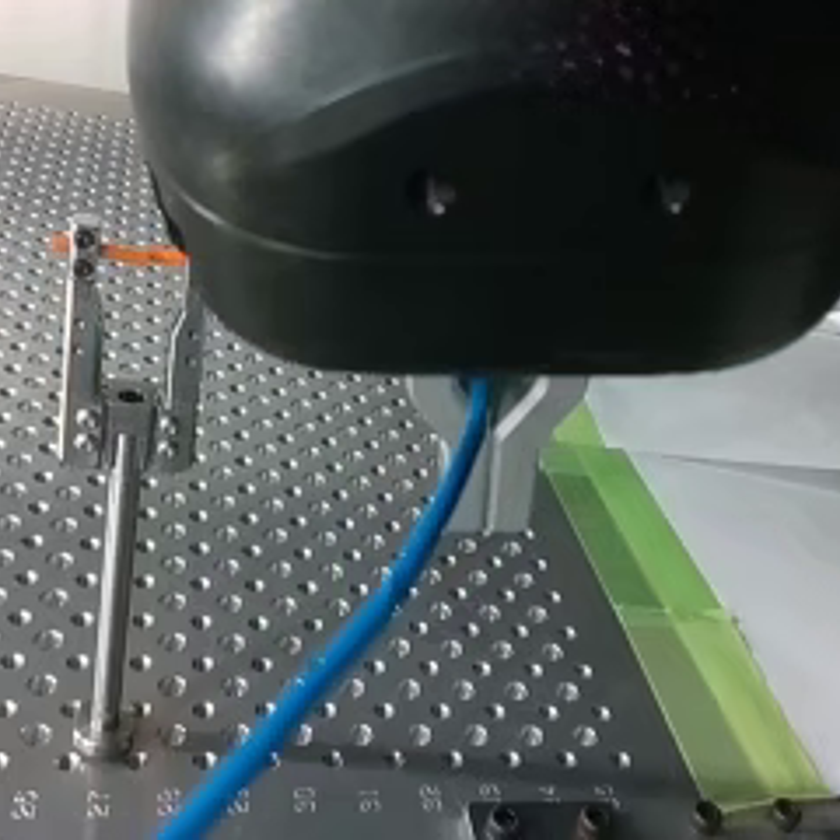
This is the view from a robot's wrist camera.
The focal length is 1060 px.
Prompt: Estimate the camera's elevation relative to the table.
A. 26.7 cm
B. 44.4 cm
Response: A. 26.7 cm

